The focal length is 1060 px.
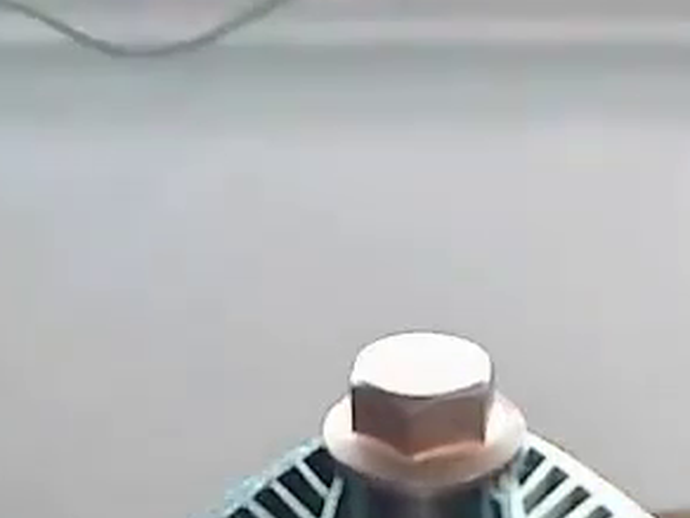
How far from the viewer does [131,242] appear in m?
0.461

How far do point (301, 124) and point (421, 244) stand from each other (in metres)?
0.075

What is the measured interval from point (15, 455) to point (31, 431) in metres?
0.014

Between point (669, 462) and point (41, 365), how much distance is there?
11.85 inches

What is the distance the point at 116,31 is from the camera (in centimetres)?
42.9

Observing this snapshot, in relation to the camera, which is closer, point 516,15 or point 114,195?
point 516,15

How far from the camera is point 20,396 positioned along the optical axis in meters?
0.482

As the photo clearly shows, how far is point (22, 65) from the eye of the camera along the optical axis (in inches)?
17.06

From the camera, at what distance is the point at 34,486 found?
19.59 inches

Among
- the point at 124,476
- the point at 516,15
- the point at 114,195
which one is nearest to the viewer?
the point at 516,15

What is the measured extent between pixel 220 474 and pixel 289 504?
15.78 inches

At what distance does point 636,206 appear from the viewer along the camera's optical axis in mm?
471

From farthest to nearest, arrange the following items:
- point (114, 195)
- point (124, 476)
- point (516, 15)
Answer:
point (124, 476) → point (114, 195) → point (516, 15)

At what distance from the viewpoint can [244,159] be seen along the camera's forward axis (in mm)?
451

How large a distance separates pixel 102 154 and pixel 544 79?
185mm

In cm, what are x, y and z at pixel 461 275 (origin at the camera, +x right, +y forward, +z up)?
(5.3, 47.7, -0.7)

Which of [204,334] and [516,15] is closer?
[516,15]

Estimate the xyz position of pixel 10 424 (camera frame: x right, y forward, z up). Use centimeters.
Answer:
(-14.6, 48.6, -7.3)

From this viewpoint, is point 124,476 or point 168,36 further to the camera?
point 124,476

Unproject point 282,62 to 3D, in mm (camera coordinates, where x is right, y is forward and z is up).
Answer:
(-25, 437, 79)

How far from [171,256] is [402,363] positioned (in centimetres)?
35.9

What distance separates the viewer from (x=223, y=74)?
438 mm

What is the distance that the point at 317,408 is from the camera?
0.494m
